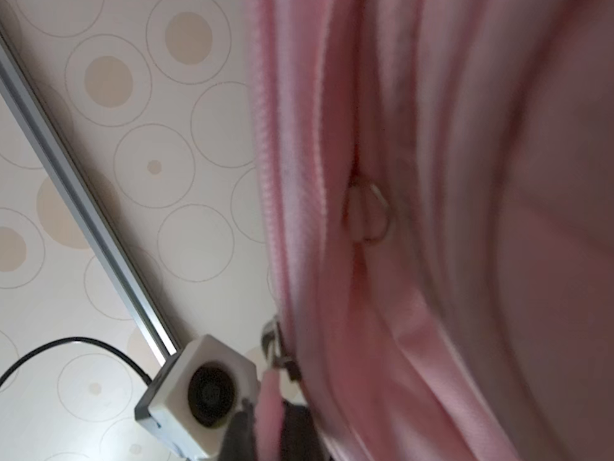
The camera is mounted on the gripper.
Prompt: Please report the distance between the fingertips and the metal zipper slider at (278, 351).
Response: about 3.0 centimeters

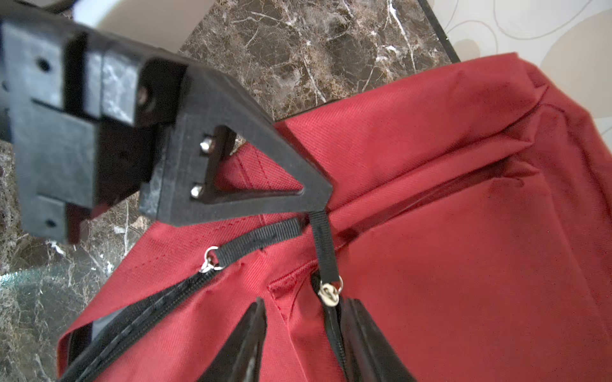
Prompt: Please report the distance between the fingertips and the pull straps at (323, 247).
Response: about 3.3 centimeters

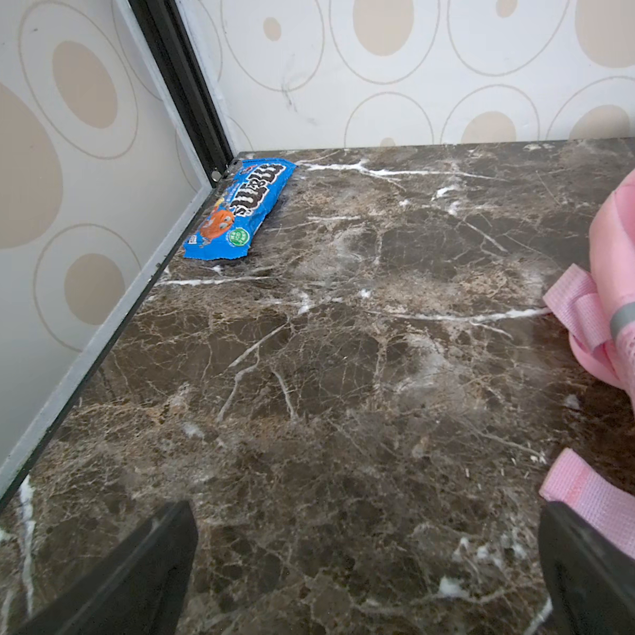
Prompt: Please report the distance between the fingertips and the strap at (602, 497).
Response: about 12.2 centimeters

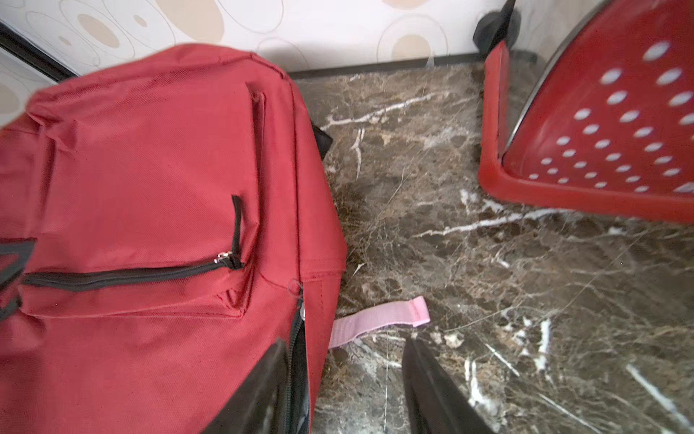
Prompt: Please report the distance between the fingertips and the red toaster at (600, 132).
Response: about 19.4 centimeters

